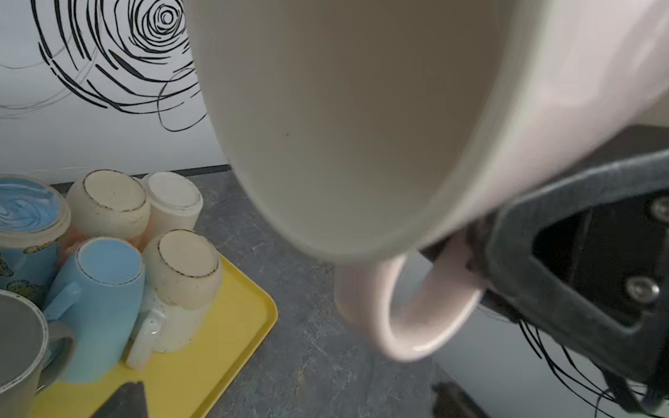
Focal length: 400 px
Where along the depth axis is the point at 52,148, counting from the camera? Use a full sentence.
The photo places the point at 52,148 at a depth of 495 millimetres.

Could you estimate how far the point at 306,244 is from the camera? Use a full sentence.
The photo places the point at 306,244 at a depth of 76 millimetres.

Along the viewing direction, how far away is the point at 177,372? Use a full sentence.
The point at 177,372 sits 415 millimetres from the camera.

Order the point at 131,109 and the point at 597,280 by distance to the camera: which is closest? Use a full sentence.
Looking at the point at 131,109 and the point at 597,280, what sits nearer the lens is the point at 597,280.

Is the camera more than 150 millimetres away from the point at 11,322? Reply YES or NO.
YES.

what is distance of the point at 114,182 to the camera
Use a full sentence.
The camera sees the point at 114,182 at a depth of 420 millimetres.

